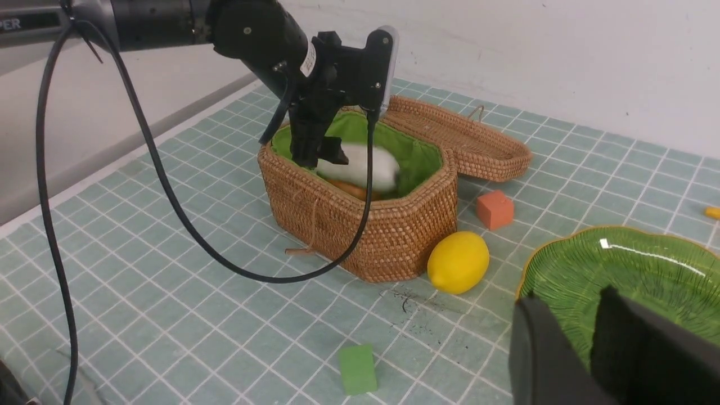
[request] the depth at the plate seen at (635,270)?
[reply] 0.610 meters
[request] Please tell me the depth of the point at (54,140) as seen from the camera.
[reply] 0.986 meters
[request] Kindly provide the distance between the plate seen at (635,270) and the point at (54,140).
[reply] 1.018 meters
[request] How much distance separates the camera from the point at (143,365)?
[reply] 0.597 meters
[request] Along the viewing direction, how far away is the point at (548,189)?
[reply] 0.755 meters
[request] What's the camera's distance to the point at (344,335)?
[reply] 0.595 meters
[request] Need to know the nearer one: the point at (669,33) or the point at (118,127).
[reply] The point at (669,33)
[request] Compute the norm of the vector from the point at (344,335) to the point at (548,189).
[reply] 0.378 meters
